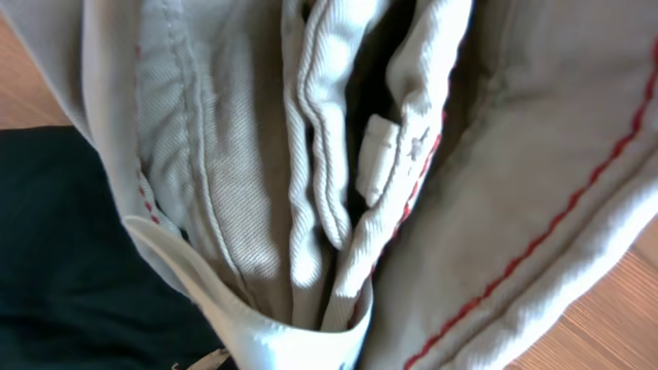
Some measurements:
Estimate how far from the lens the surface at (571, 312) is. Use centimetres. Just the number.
45.6
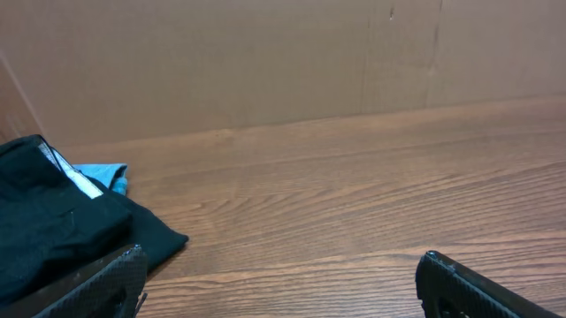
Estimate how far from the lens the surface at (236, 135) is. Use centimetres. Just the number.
58.2
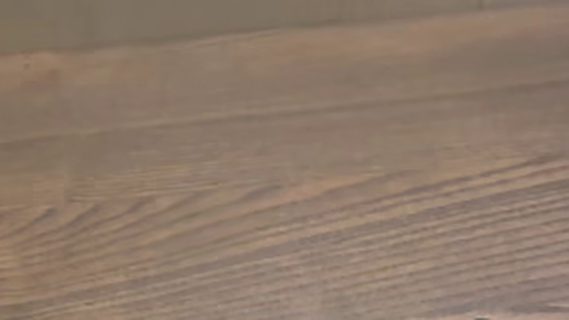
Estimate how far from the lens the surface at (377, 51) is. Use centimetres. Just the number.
58.8
